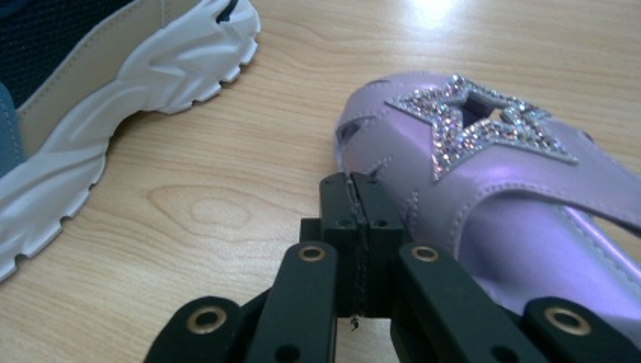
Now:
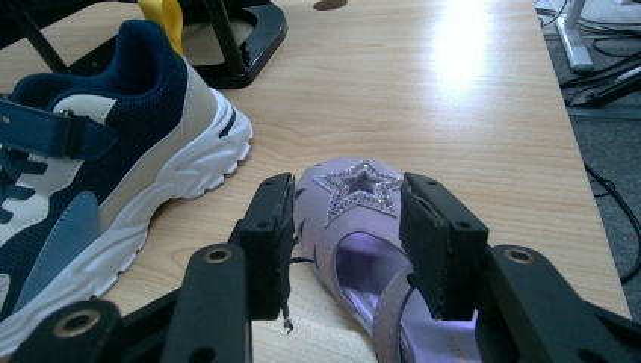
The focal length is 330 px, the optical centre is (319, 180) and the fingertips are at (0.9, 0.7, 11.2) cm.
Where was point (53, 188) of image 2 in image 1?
out of view
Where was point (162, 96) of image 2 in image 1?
out of view
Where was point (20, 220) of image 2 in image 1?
out of view
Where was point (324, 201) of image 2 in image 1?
[420, 139]
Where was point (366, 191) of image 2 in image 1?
[497, 121]
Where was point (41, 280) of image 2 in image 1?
out of view
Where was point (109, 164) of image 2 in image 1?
[29, 34]
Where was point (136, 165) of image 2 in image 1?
[83, 45]
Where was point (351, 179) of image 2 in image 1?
[456, 102]
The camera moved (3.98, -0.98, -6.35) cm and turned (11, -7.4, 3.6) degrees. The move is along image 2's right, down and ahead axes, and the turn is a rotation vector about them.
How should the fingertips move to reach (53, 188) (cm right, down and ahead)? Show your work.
Match in image 1: out of view, so can't triangulate
Estimated depth: about 16.6 cm
Right of the camera: about -13.6 cm
Down from the camera: about 0.4 cm
From the fingertips = (right, down, depth) - fingertips = (-13.6, 0.4, 16.6) - (0.9, 0.7, 11.2) = (-14.5, -0.3, 5.4) cm
Would closing now pinch that exact spot? no
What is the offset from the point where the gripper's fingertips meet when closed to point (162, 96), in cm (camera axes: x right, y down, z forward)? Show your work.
Match in image 1: out of view, so can't triangulate
Estimated depth: about 19.0 cm
Right of the camera = (x - centre x) * depth / focal length = (162 - 319) * 19.0 / 330 = -9.0 cm
Down from the camera = (y - centre y) * depth / focal length = (96 - 180) * 19.0 / 330 = -4.8 cm
From the fingertips = (right, down, depth) - fingertips = (-9.0, -4.8, 19.0) - (0.9, 0.7, 11.2) = (-9.9, -5.5, 7.8) cm
Would closing now pinch that exact spot? no
